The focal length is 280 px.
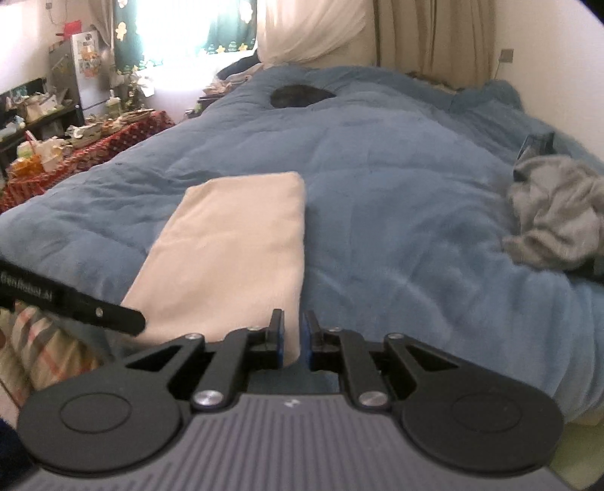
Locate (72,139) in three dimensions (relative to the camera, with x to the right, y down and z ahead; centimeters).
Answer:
(-120.2, -58.6, 108.4)

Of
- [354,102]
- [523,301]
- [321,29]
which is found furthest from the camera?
[321,29]

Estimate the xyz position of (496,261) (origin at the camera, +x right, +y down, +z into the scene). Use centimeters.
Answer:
(19.7, 1.4, 22.0)

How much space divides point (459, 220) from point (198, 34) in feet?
7.76

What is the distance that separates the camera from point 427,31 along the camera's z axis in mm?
1230

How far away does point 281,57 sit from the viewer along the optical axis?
1.61 meters

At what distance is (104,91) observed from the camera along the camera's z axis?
2050 mm

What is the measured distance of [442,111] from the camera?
3.832 feet

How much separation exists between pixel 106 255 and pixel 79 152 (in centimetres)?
123.5

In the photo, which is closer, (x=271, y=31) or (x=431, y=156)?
(x=431, y=156)

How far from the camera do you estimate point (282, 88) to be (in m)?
1.20

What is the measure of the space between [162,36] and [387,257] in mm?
2635

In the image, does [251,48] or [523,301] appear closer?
[523,301]

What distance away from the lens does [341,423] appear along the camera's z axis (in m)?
0.05

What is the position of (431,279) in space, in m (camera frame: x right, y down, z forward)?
(0.121, 0.028, 0.224)

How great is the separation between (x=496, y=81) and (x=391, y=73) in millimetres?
622

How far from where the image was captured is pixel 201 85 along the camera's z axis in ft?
6.54

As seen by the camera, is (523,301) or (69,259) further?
(69,259)

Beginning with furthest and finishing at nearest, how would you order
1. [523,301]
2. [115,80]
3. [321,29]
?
[115,80], [321,29], [523,301]

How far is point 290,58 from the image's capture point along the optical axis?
1.60 metres

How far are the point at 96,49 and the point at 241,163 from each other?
9.374 feet

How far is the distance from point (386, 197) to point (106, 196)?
18.15 inches

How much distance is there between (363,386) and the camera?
5.9 centimetres
